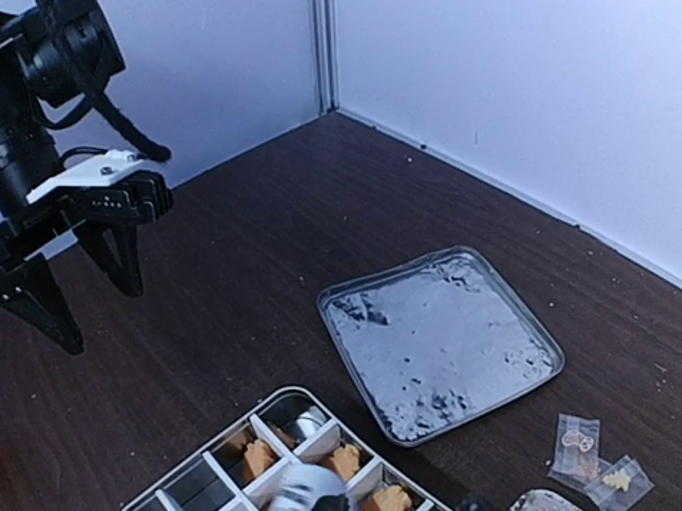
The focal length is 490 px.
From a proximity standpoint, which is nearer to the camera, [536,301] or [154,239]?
[536,301]

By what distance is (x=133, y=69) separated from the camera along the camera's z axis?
23.33 inches

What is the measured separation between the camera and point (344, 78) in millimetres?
800

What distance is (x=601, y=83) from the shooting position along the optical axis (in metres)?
0.467

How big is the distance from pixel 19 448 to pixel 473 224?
22.10 inches

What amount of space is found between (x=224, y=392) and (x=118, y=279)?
0.464 ft

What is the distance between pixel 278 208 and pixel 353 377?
10.89 inches

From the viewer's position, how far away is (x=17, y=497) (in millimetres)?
339

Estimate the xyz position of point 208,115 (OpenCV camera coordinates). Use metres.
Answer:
(-0.208, -0.215, 0.715)

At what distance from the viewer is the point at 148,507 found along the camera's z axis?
0.299 meters

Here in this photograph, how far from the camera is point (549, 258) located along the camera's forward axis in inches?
20.50

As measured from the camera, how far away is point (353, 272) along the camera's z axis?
52.5cm

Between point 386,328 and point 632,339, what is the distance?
25.3cm

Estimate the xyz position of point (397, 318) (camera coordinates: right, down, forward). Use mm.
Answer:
(55, 62, 471)

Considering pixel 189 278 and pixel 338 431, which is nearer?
pixel 338 431

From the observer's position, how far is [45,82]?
0.871 ft

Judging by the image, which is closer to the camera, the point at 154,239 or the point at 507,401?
the point at 507,401

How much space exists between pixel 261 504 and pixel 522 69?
543mm

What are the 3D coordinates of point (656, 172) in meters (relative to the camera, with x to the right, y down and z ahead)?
(0.354, -0.095, 0.462)

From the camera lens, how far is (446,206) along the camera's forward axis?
0.601m

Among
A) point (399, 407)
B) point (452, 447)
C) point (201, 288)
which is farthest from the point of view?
point (201, 288)

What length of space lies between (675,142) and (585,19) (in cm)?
16.8

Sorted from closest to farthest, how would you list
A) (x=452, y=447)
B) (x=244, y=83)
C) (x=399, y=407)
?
(x=452, y=447) → (x=399, y=407) → (x=244, y=83)
